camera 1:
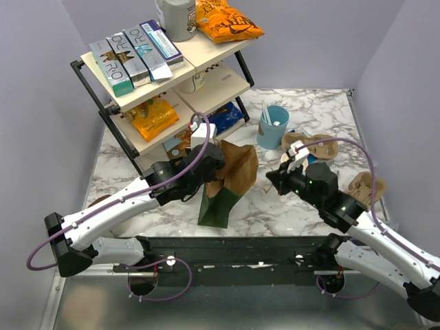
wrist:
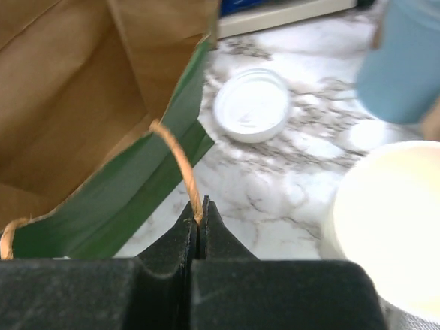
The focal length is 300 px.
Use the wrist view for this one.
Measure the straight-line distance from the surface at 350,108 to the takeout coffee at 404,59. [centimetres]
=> 9.5 cm.
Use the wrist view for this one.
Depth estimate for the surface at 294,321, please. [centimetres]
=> 3.0 cm.
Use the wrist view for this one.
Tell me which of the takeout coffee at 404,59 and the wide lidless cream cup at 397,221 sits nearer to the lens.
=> The wide lidless cream cup.
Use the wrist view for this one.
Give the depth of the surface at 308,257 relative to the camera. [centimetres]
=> 30.9 cm.
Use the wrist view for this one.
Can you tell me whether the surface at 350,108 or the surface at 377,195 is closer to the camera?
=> The surface at 377,195.
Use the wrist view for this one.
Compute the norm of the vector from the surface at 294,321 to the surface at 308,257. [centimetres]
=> 30.3 cm.
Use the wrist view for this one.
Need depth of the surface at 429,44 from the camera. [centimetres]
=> 24.5 cm.
